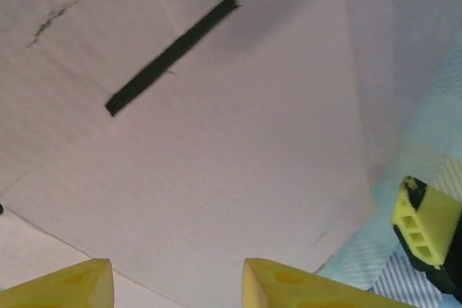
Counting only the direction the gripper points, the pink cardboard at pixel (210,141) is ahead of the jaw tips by 3 in.
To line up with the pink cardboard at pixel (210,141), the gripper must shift right.
